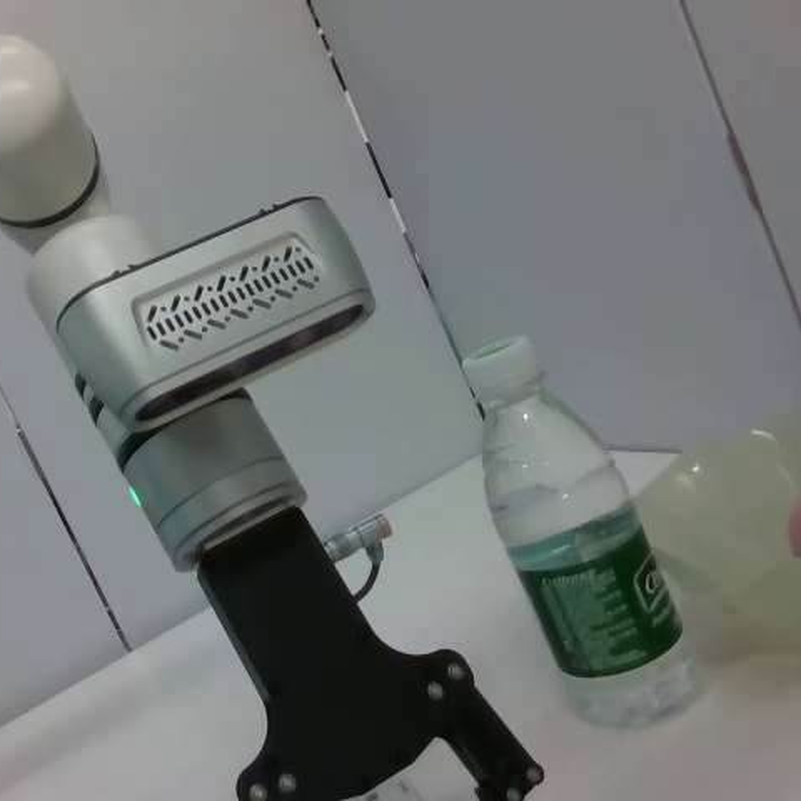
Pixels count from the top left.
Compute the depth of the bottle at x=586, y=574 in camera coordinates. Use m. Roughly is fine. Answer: Estimated at 0.44 metres.
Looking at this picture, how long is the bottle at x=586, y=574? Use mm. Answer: Around 181 millimetres, longest side.
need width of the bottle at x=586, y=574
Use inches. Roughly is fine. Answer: Looks like 2 inches.
